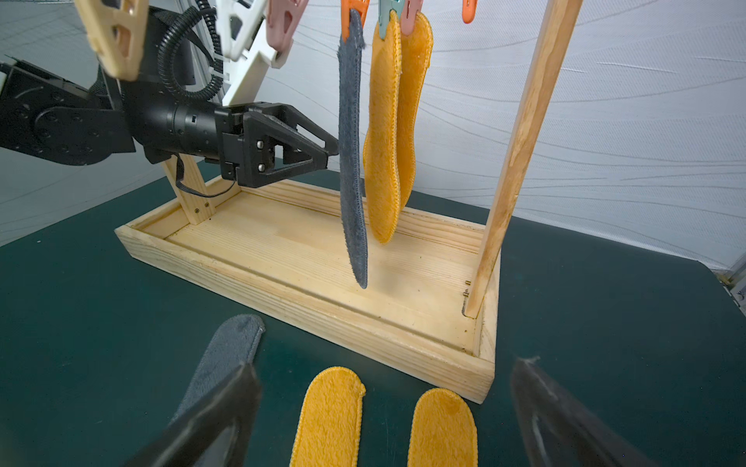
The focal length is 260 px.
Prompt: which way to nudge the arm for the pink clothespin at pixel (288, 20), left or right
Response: Looks like left.

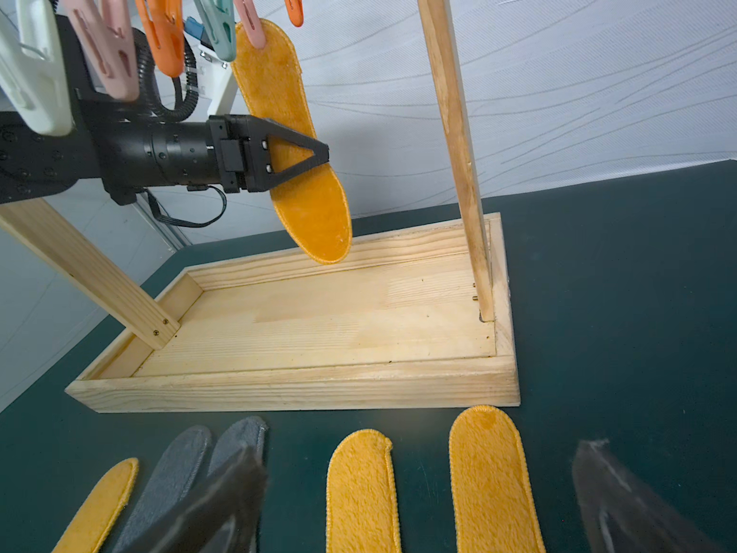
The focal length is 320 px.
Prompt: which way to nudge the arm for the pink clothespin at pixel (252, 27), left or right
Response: Looks like left.

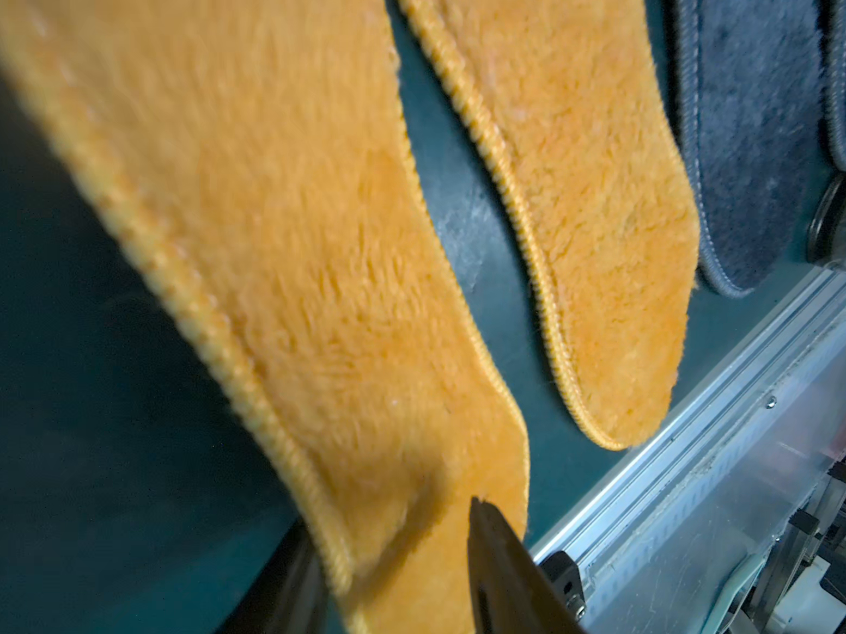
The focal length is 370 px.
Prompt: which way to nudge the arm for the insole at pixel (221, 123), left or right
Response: Looks like left.

